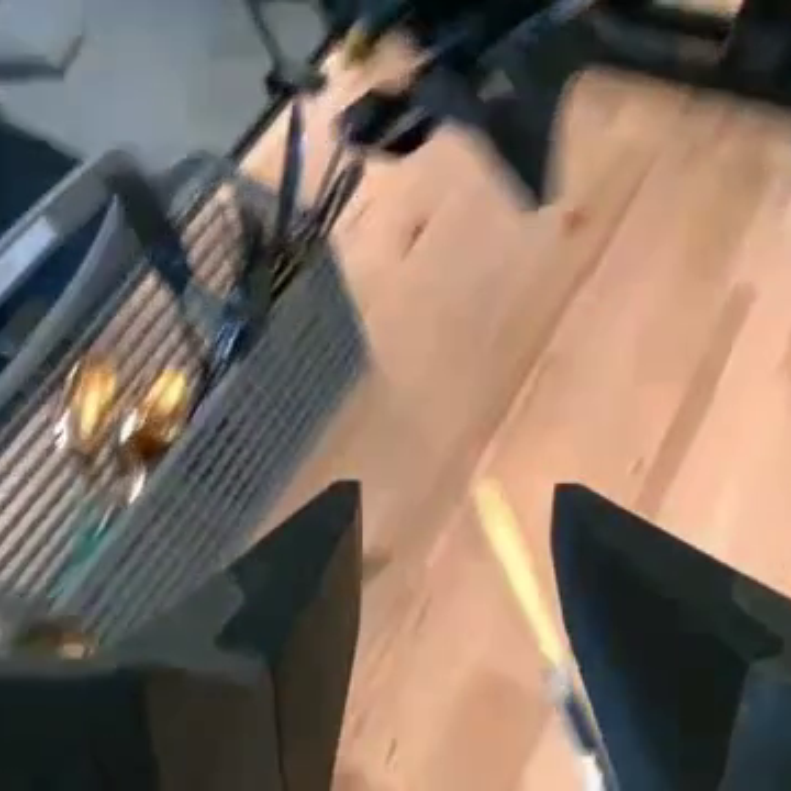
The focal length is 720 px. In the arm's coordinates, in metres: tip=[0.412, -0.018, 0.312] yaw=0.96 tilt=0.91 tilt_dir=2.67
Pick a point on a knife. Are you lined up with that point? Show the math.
Knife: at (519, 576)
Going straight down, the gripper lands at: (516, 725)
Error right in the picture ≈ 0.009 m
Error up in the picture ≈ 0.078 m
Picture right, in the arm's axes = (cos(yaw), sin(yaw)) = (cos(0.96), sin(0.96)) = (0.574, 0.819)
Picture up, in the arm's axes = (-sin(yaw), cos(yaw)) = (-0.819, 0.574)
Move = error right × picture right + error up × picture up = 0.009 × (0.574, 0.819) + 0.078 × (-0.819, 0.574) = (-0.059, 0.052) m
New position = tip + move = (0.412, -0.018) + (-0.059, 0.052) = (0.353, 0.034) m
Length of the move = √((-0.059)² + 0.052²) = 0.079 m
Lined up (within 0.02 m)? 0.079 ≥ 0.02, so no
